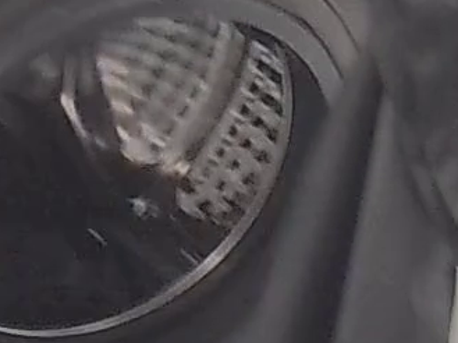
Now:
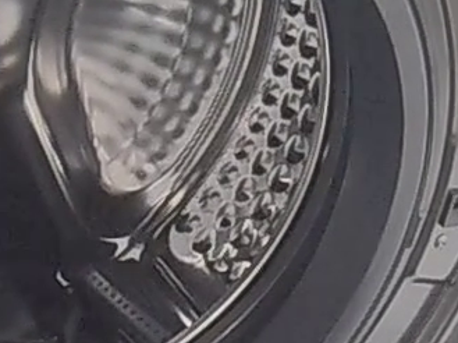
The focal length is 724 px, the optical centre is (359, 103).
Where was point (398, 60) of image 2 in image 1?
[323, 97]
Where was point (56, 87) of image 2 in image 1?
[86, 85]
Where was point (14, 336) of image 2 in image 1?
[70, 280]
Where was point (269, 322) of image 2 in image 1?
[250, 261]
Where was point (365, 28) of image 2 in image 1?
[301, 75]
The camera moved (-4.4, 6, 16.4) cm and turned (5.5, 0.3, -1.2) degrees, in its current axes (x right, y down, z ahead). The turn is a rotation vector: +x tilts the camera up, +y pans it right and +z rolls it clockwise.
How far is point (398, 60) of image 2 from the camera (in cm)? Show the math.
Same point in image 1: (323, 97)
Lens distortion: small
Corrected for the turn = (323, 97) rotated by (-5.5, -0.3, 1.2) degrees = (318, 166)
Shift in y = 166 - 60 = 106 px
Pixels from centre = 166 - 103 = 63 px
Depth = (focal length * move down - pixels from centre * move ahead) / shift = (724 * 6 - 63 * 16.4) / 106 = (4344 - 1033.2) / 106 = 3310.8 / 106 = 31.2 cm
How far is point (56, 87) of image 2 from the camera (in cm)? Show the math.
Same point in image 1: (86, 85)
Lens distortion: too large to triangulate
Estimated depth: about 52.0 cm
